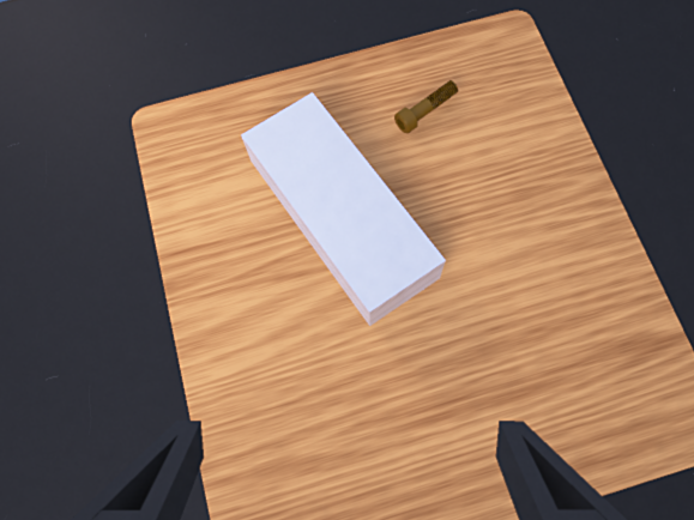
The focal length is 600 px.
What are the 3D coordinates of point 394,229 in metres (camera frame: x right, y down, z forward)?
(0.028, -0.017, 0.344)

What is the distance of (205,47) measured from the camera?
1.425 ft

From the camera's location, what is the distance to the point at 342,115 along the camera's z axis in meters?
0.410

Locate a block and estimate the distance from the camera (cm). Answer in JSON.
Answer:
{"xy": [343, 209], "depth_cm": 35.0}

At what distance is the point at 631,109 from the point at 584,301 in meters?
0.142

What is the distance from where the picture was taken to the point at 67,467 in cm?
33.8

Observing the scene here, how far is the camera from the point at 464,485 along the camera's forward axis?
12.80 inches

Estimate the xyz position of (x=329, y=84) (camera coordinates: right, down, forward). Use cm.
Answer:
(-1.2, -12.2, 41.9)

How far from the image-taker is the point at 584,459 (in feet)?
1.073

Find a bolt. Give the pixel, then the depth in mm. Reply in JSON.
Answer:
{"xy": [423, 107], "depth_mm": 395}

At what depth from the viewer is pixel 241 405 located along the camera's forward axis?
346mm

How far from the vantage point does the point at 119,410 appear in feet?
1.142

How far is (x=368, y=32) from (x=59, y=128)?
0.225 m

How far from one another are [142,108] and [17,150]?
0.087 m

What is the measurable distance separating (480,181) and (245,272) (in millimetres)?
162

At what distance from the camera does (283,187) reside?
14.04 inches
